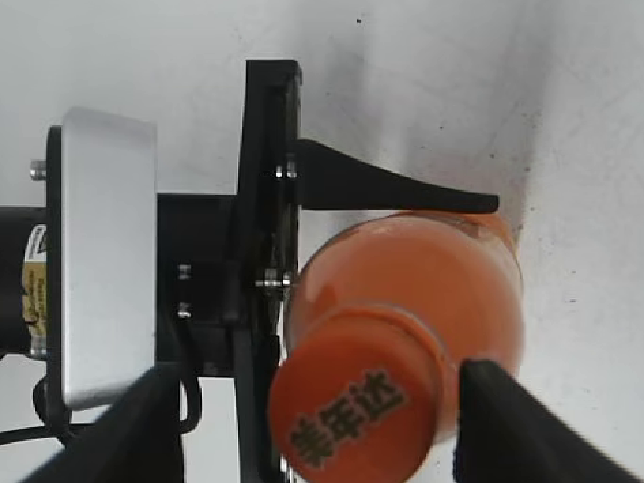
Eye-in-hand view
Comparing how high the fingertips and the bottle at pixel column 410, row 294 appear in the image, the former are lower.
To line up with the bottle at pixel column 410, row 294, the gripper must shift right.
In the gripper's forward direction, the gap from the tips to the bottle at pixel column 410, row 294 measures 3.3 cm.
